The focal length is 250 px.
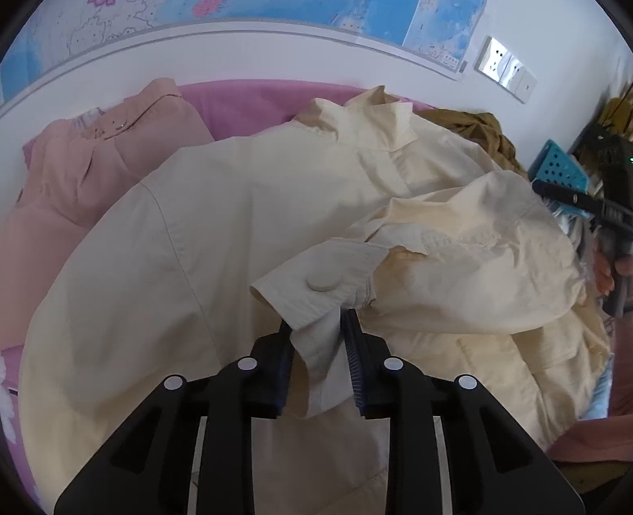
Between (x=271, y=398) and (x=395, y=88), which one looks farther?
(x=395, y=88)

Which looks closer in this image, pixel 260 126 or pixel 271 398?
pixel 271 398

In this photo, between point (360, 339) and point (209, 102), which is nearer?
point (360, 339)

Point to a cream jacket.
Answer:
(178, 256)

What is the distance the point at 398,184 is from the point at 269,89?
224 mm

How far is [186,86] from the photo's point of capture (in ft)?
0.801

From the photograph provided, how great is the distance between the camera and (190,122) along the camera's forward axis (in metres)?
0.206

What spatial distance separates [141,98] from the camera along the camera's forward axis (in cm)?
20.7

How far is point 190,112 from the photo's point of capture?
0.211 metres

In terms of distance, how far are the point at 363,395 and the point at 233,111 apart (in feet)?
1.188

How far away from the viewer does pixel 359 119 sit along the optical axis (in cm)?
29.5

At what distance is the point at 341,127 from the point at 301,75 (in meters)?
0.117

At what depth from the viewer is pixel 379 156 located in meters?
0.299

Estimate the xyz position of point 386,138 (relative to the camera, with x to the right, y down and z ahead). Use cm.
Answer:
(9.8, -16.5, 31.0)

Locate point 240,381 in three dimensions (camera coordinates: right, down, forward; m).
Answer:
(-0.024, 0.039, 0.069)

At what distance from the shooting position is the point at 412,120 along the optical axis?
312 mm

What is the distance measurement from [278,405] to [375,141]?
1.095 ft

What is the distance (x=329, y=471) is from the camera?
121mm
